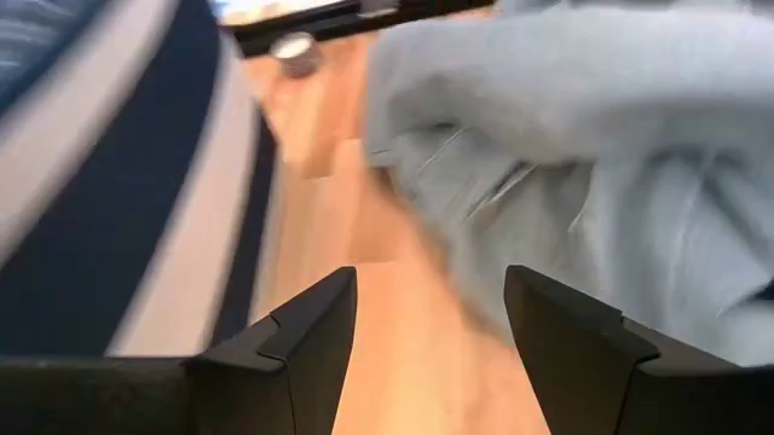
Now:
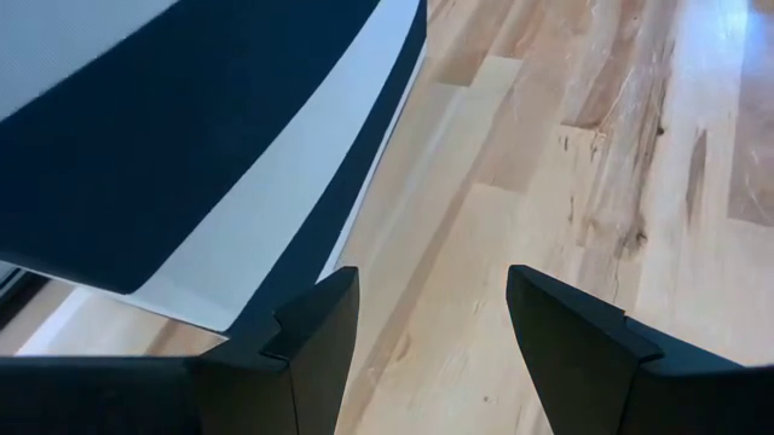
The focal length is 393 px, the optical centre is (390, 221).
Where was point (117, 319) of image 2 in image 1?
out of view
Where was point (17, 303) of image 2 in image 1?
out of view
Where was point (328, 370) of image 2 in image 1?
on the gripper
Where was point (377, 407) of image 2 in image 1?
out of view
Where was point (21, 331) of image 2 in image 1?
out of view
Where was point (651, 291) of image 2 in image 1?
hidden
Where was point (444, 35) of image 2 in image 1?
[298, 135]
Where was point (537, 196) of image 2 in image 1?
[409, 261]
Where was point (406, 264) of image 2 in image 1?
hidden
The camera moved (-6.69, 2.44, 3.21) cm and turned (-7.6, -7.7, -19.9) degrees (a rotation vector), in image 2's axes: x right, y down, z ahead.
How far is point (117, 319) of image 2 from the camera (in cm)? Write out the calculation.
Same point in image 1: out of view, so can't triangulate
Depth by eye ≈ 32.6 cm
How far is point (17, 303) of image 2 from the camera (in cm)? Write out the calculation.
Same point in image 1: out of view, so can't triangulate
Depth by eye ≈ 35.0 cm
